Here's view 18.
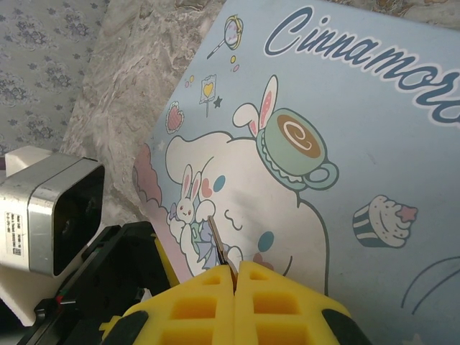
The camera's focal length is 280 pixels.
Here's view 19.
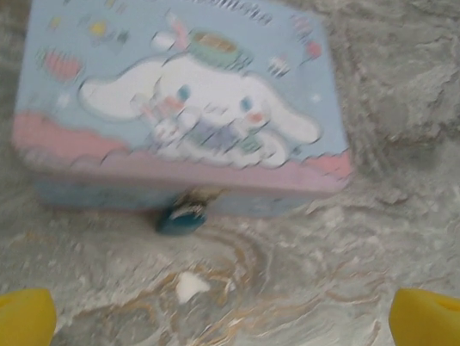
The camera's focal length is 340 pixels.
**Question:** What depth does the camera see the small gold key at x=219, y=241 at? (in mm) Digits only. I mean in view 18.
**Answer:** 114

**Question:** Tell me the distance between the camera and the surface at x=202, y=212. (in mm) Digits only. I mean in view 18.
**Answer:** 125

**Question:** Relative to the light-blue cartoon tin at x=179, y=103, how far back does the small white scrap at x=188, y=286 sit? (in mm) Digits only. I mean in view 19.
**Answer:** 45

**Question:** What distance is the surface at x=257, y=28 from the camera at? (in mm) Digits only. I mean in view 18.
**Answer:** 128

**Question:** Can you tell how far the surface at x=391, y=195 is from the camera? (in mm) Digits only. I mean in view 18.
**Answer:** 76

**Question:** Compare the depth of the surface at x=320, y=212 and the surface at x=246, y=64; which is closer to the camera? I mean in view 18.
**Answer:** surface at x=320, y=212

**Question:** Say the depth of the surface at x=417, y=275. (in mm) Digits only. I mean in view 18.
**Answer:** 68

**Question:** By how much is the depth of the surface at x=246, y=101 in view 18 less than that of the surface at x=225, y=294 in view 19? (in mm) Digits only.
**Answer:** 96

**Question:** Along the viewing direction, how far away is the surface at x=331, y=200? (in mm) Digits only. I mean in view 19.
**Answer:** 283

